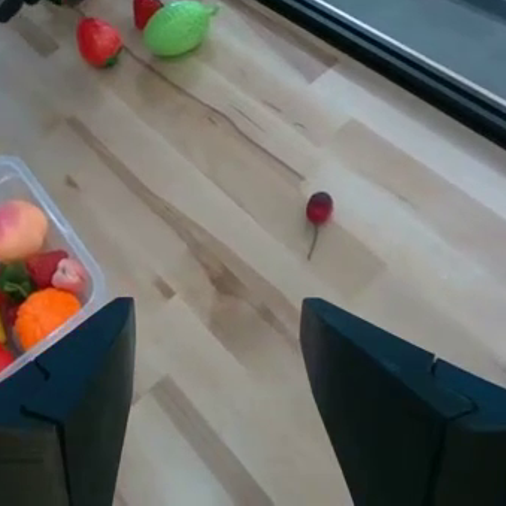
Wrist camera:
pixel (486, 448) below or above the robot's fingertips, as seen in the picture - below
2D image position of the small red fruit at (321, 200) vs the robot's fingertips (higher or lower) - higher
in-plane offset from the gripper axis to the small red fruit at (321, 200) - right 4 inches; down 2 inches
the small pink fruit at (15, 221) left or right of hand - left
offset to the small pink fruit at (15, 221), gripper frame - left 6 inches; down 3 inches; forward 11 inches
